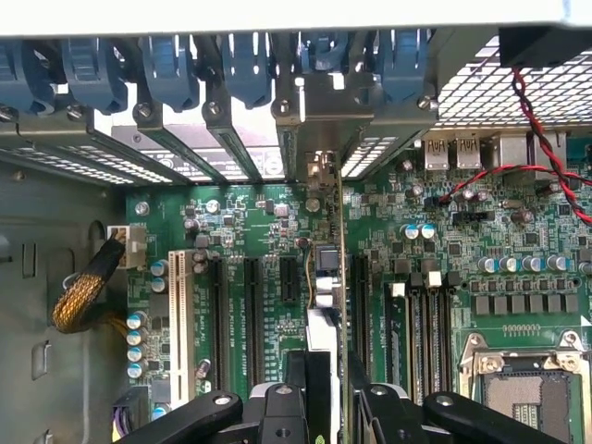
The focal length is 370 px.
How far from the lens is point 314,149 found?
138 millimetres

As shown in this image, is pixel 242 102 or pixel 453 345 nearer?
pixel 242 102

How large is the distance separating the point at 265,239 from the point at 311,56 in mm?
128

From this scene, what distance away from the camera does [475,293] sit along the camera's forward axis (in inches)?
8.37

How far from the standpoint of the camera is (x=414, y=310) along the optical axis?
211mm

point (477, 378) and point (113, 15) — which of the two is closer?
point (113, 15)

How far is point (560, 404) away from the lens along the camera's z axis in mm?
210

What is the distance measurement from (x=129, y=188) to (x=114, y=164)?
0.064 m

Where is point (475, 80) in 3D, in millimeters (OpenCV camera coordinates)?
(64, -51, 127)

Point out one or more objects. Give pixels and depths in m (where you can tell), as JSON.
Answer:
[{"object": "gpu", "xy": [325, 277]}, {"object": "silver bracket", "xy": [335, 106], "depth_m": 0.105}, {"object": "motherboard", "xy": [240, 240], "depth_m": 0.214}]

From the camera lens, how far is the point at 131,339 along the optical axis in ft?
0.671

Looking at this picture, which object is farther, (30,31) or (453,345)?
(453,345)

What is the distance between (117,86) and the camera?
0.098 metres

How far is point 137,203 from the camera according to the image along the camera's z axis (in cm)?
21.5

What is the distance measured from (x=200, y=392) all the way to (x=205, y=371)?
1.4 centimetres

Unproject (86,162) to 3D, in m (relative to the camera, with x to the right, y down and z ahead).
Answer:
(-0.084, -0.026, 0.145)

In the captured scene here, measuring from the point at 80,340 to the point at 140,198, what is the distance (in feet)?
0.272

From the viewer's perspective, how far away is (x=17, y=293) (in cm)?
14.1
